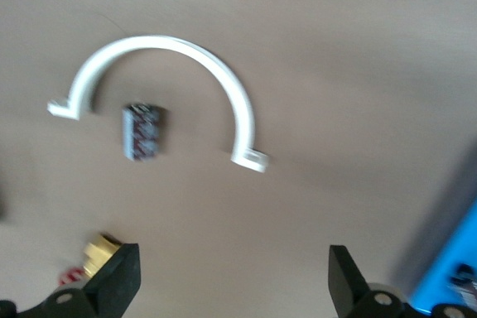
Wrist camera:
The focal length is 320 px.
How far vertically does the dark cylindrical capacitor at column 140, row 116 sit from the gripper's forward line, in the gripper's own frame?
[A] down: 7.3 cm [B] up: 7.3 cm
[B] up: 7.3 cm

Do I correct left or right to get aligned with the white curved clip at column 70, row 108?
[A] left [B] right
[A] left

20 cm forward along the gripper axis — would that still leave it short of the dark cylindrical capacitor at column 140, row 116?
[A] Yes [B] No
[B] No

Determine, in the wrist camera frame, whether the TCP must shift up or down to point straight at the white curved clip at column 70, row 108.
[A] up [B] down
[A] up

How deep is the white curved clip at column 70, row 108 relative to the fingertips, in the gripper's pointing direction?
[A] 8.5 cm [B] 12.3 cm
[B] 12.3 cm

